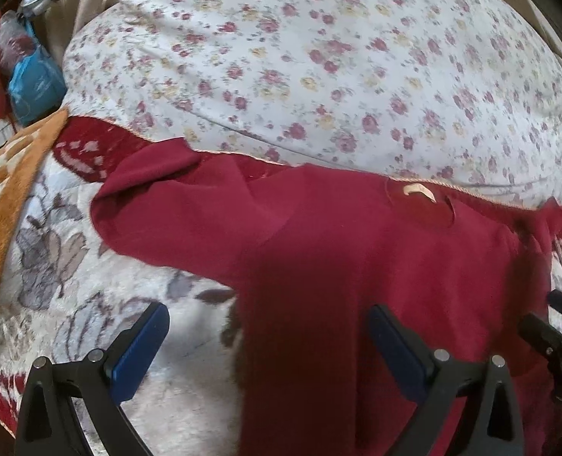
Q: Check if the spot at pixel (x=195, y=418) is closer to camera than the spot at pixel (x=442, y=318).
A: yep
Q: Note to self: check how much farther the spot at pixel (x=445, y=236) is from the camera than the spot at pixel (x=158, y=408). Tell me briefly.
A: The spot at pixel (x=445, y=236) is farther by 112 millimeters.
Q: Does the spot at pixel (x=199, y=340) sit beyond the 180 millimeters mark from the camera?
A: nope
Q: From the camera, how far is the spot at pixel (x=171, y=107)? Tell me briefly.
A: Somewhere near 329 millimeters.
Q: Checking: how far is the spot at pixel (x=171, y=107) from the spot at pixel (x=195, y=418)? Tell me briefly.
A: About 417 millimeters.
